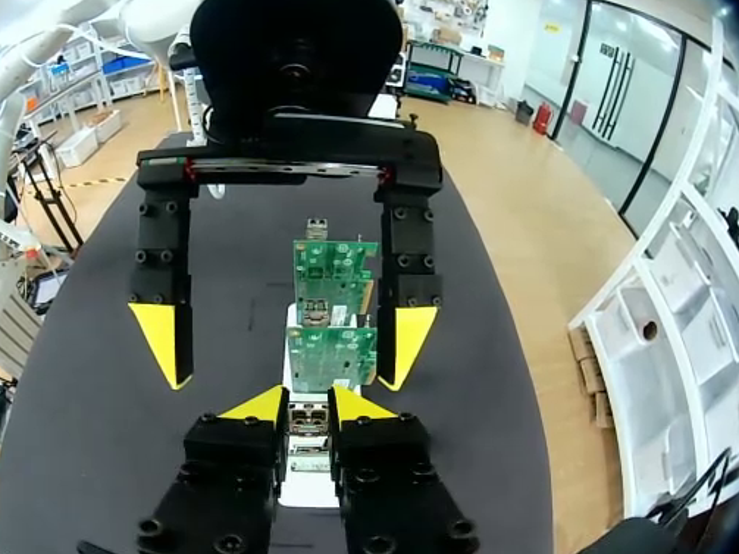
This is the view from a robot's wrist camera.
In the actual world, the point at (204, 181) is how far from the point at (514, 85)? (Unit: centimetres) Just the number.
515.8

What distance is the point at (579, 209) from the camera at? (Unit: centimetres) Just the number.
224.2

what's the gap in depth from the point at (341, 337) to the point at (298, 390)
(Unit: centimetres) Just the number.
6.3

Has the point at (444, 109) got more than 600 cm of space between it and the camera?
no

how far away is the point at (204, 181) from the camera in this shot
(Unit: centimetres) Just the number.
12.8

